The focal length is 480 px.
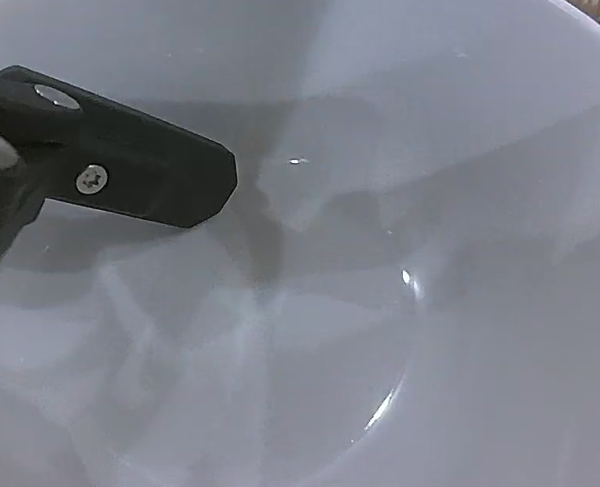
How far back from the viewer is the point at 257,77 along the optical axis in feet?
0.324

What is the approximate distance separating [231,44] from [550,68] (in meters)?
0.063

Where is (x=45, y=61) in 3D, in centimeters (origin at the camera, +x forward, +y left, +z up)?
(8.0, 4.9, 3.6)

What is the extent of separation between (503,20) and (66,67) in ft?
0.272

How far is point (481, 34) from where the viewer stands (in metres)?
0.077

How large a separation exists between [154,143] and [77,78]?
1.02 inches

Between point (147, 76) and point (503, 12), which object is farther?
point (147, 76)

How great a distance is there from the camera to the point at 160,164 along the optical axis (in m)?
0.080

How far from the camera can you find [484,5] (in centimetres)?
7.3

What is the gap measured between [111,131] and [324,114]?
4.8 centimetres

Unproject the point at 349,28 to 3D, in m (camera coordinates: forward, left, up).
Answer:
(0.089, -0.011, 0.042)

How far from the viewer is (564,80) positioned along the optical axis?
0.068m

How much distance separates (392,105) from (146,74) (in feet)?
0.168

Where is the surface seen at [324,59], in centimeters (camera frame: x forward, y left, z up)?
(9.5, -0.6, 3.8)

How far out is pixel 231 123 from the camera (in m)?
0.103

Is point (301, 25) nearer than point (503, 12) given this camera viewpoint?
No

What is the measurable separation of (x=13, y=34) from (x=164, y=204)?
0.148ft

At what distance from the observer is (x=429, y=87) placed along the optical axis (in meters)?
0.089

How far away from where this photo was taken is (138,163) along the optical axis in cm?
7.3

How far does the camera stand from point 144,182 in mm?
78
